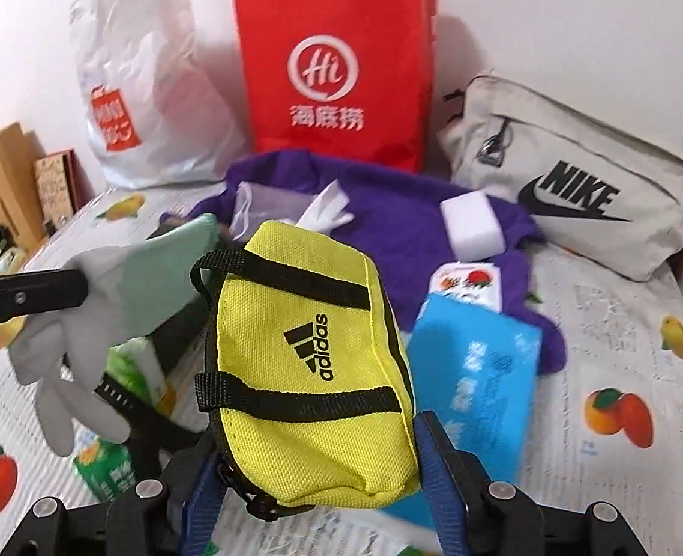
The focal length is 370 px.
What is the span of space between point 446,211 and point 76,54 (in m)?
0.52

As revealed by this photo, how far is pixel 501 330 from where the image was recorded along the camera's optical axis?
0.737 feet

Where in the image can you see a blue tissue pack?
(487, 370)

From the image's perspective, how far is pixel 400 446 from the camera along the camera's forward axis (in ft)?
0.33

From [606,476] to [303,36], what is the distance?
20.54 inches

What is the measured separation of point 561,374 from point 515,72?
1.139 ft

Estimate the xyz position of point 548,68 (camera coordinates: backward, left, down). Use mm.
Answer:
(-413, -300, -314)

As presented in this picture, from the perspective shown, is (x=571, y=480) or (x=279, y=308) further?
(x=571, y=480)

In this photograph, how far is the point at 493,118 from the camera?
0.39 m

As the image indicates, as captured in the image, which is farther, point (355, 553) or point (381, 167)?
point (381, 167)

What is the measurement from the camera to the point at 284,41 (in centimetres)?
38.0

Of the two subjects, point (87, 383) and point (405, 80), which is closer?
point (87, 383)

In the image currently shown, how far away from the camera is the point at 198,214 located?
371 mm

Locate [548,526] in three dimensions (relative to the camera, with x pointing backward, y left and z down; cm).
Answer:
(-5.9, -4.7, 5.3)

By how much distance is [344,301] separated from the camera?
13.8 cm

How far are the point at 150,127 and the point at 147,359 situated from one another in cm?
32.8

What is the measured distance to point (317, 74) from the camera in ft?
1.31

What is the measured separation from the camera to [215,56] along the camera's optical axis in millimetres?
510

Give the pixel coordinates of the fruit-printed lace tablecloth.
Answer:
[653, 485]

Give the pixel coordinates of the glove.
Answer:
(101, 323)
